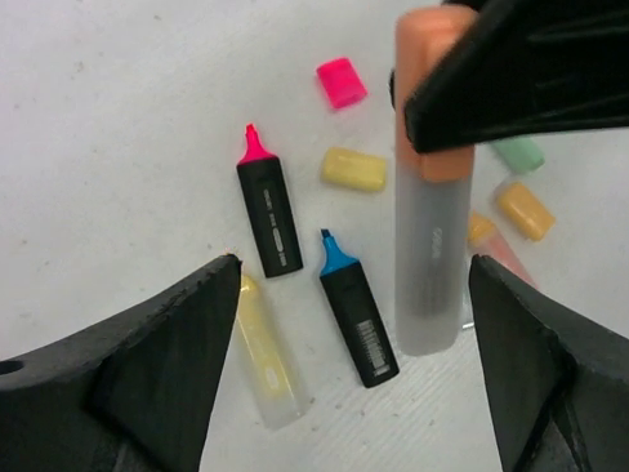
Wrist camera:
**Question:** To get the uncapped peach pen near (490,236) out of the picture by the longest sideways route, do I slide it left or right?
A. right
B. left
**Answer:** B

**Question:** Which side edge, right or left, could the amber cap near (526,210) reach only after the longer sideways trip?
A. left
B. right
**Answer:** A

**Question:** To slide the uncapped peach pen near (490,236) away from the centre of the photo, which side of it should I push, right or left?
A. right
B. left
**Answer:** B

